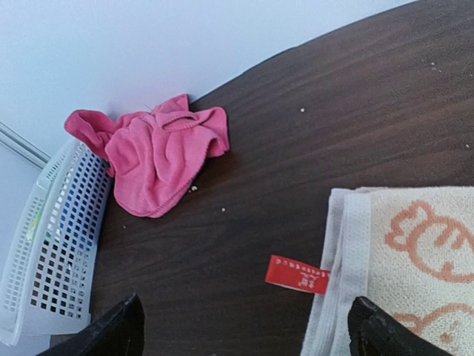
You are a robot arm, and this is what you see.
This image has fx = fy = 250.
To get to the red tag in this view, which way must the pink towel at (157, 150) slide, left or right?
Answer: right
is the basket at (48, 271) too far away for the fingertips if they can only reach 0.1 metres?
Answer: Yes.
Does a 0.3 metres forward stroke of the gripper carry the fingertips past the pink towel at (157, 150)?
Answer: Yes.
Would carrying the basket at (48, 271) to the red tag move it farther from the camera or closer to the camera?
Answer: closer
